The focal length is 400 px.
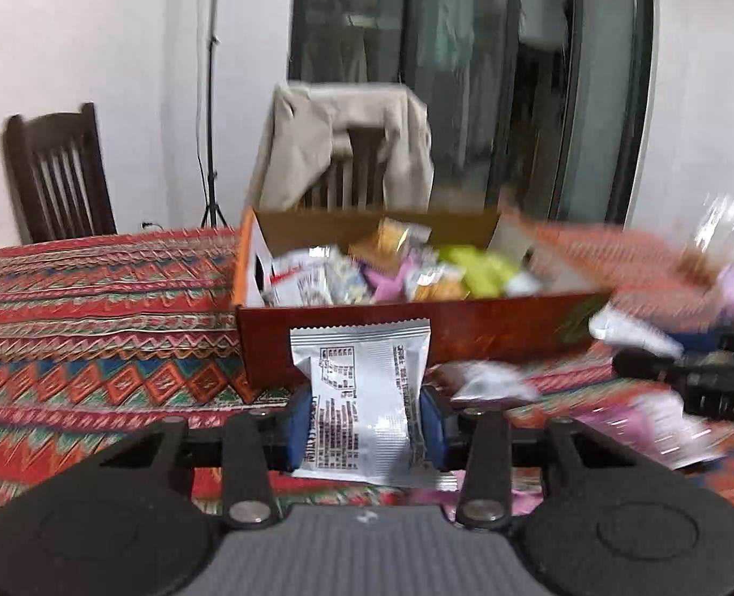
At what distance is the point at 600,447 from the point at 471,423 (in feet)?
0.114

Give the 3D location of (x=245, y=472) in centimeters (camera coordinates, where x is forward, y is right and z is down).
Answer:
(7.1, -2.4, 3.4)

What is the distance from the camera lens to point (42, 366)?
0.854 ft

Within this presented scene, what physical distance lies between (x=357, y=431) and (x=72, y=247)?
1.889ft

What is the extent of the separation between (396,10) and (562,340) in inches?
84.31

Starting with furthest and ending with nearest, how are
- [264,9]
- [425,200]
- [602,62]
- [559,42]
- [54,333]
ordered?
[559,42] > [602,62] > [264,9] > [425,200] > [54,333]

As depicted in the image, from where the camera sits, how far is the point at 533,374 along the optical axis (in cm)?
31.1

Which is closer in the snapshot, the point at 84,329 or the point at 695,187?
the point at 84,329

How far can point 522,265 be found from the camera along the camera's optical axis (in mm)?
453

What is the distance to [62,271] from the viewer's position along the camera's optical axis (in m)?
0.416

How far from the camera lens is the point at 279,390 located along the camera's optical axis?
27.9 cm

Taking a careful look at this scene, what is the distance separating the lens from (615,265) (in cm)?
55.2

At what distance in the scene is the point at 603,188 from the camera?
228.2 cm

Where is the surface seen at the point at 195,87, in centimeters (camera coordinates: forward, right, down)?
(147.8, -75.9, -93.4)

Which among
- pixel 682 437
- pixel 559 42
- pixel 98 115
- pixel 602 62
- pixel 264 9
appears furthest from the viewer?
pixel 559 42

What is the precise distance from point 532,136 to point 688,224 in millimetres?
1737

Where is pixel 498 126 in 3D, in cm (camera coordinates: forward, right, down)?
(195.0, 71.4, -93.4)

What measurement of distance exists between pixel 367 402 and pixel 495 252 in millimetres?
419

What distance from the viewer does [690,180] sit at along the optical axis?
6.145 feet

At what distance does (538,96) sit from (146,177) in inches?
126.19

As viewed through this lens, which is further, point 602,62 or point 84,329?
point 602,62

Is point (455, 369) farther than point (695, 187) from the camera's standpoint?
No

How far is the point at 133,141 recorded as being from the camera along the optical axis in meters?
1.206
